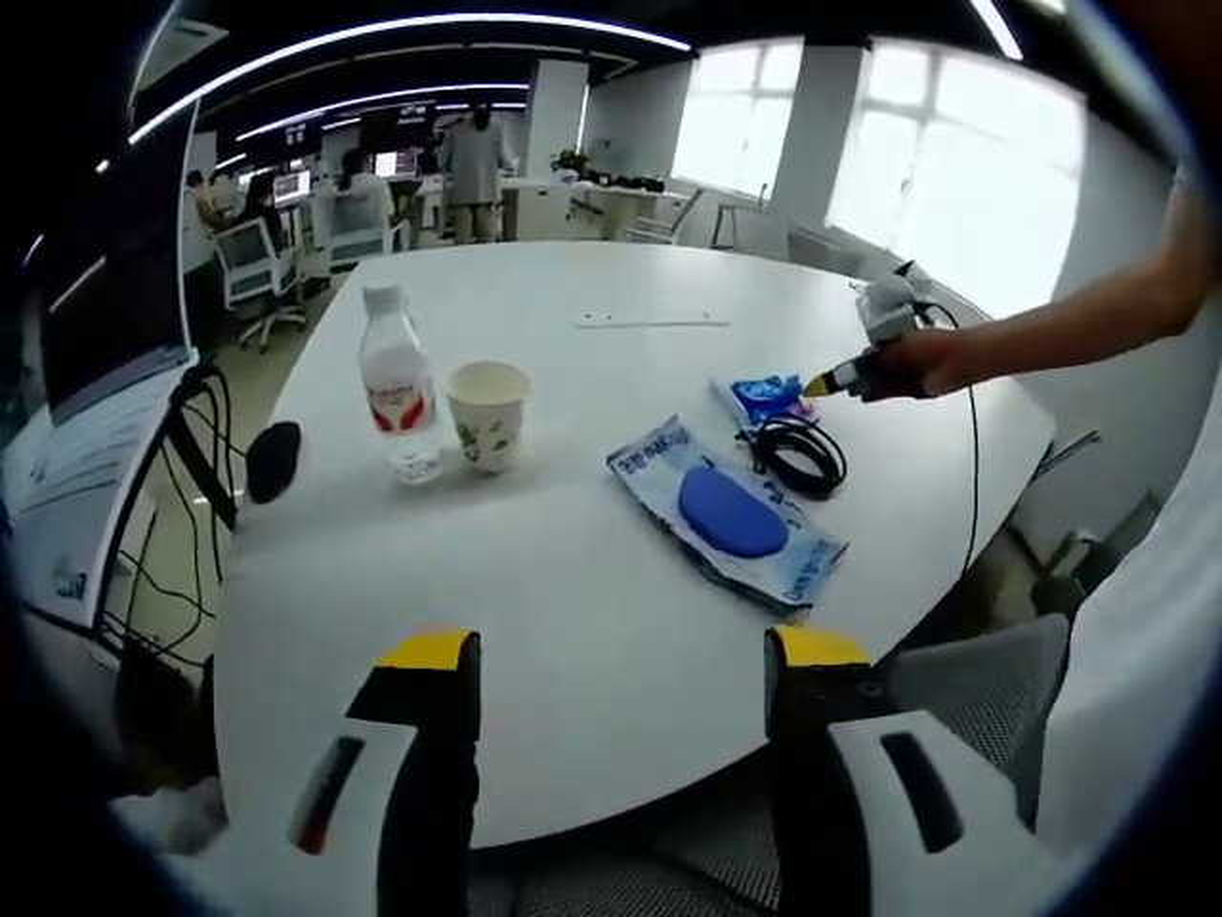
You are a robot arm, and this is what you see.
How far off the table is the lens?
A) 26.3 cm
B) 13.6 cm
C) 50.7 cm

A) 26.3 cm

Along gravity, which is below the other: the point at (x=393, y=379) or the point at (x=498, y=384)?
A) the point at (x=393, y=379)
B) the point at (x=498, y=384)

B) the point at (x=498, y=384)

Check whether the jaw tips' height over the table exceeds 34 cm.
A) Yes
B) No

B) No

